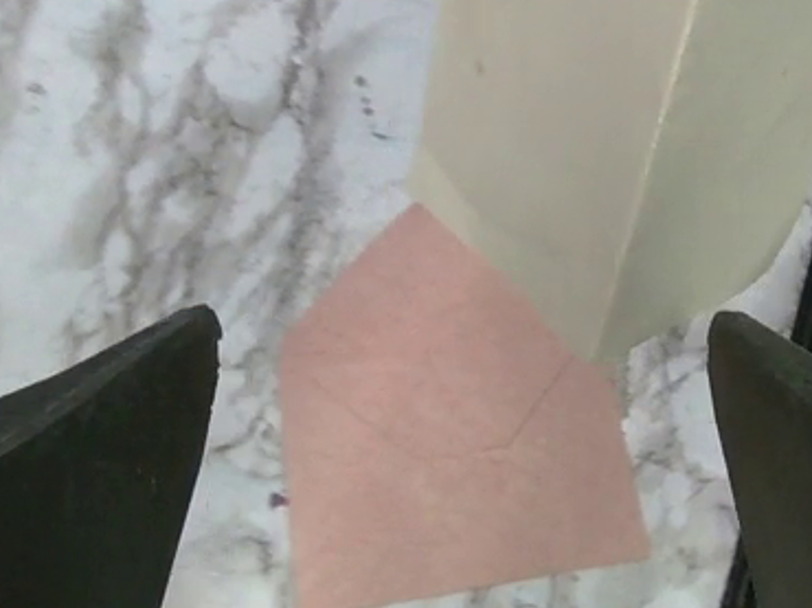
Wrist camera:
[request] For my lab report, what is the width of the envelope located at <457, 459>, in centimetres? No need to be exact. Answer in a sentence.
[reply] The physical width of the envelope located at <457, 459> comes out to 16 cm.
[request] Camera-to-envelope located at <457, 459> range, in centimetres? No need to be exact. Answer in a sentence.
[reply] From where the picture was taken, the envelope located at <457, 459> is about 41 cm away.
